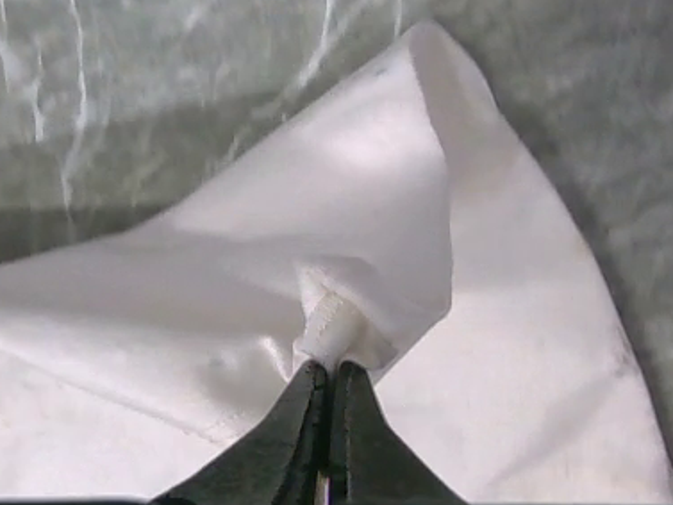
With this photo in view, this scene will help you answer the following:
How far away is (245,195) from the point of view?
224 millimetres

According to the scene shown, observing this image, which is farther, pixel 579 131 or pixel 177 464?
pixel 177 464

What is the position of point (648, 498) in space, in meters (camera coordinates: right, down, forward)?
(0.116, 0.092, 0.252)

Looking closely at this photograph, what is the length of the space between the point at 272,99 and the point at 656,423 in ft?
0.560

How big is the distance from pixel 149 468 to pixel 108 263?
107 mm

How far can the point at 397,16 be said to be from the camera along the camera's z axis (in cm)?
19.7

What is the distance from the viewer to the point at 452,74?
197 millimetres

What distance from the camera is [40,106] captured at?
0.232 meters

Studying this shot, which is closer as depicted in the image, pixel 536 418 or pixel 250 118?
pixel 250 118

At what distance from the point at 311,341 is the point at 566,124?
0.347 ft

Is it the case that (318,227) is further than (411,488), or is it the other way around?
(318,227)

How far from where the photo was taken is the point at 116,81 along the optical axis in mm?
223

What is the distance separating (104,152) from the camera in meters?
0.236

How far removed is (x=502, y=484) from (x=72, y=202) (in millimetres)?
189

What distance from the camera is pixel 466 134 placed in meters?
0.203

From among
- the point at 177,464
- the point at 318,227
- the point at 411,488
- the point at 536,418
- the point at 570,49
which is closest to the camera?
the point at 411,488

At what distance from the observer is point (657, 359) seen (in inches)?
9.13

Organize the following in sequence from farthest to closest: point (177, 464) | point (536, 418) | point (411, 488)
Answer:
point (177, 464) → point (536, 418) → point (411, 488)

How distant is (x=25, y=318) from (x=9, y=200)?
4.4 centimetres

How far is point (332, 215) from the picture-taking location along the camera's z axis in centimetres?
21.2

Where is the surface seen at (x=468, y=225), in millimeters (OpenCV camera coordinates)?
(40, -8, 215)

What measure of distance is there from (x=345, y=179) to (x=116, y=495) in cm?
19.7

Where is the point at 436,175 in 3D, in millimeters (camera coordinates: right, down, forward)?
(28, -21, 198)
